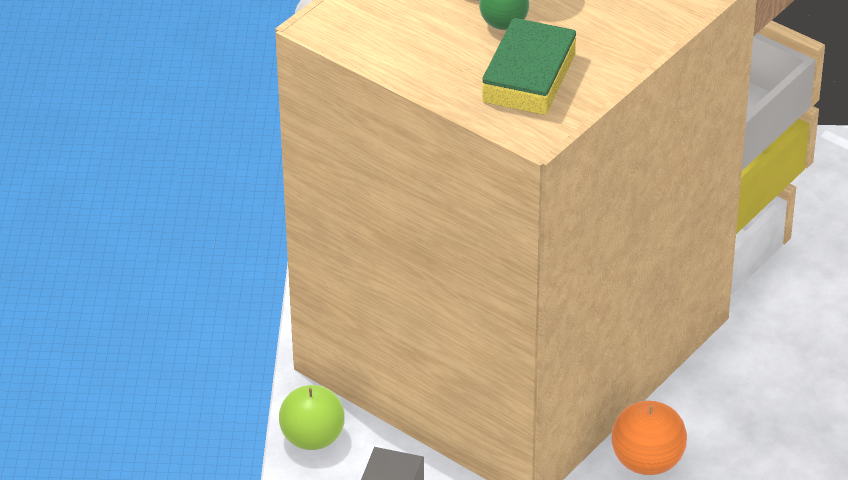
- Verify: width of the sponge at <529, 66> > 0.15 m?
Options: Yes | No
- No
